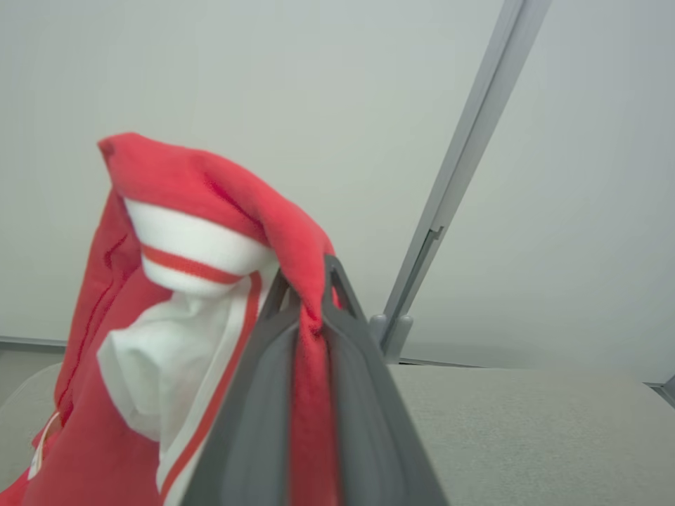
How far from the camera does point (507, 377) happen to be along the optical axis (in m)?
0.616

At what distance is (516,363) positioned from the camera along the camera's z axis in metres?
1.022

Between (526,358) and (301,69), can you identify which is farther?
(526,358)

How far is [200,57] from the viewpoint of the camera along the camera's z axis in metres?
0.502

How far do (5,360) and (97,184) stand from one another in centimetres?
57.9

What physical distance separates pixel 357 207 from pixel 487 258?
1.091 ft

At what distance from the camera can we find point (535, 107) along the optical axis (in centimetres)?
61.0

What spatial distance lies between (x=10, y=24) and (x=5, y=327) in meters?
0.675

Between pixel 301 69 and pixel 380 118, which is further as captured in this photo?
pixel 380 118

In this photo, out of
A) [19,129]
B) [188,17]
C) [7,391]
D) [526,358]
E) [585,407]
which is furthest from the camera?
[526,358]

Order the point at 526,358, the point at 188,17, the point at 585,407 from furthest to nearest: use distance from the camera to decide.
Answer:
the point at 526,358 > the point at 585,407 > the point at 188,17

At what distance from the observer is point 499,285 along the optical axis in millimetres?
848

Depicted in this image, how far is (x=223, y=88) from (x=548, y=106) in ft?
1.815

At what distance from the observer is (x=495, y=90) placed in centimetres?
58.6

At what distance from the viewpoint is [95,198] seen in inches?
23.70

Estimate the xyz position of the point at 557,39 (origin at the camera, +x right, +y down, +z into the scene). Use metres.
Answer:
(0.352, -0.341, 0.551)

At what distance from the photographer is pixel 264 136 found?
58.4 cm

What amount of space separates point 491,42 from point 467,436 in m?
0.592

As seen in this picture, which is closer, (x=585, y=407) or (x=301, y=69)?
(x=301, y=69)

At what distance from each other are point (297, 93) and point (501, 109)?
35.1cm

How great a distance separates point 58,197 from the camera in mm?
593

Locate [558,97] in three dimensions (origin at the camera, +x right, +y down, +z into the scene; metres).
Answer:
(0.382, -0.270, 0.604)

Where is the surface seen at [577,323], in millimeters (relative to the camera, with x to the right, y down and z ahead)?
(635, 188, 948)
